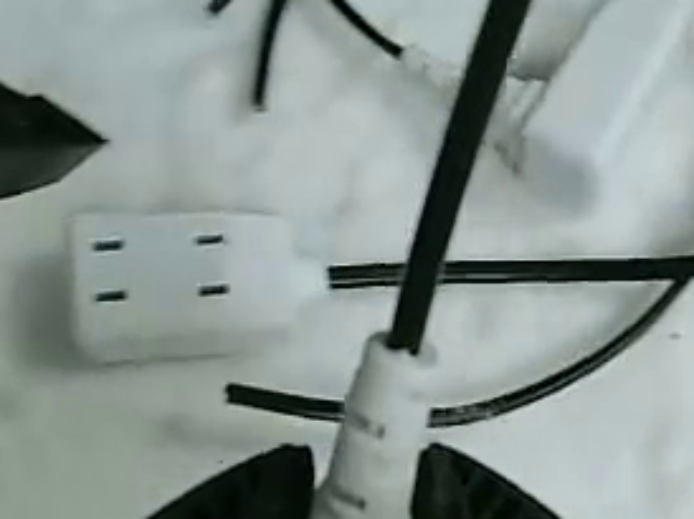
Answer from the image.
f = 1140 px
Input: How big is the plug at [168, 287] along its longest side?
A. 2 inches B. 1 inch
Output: A
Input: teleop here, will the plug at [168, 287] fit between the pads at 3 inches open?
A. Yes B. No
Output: A
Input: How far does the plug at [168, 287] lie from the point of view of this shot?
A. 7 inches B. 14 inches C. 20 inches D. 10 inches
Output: D
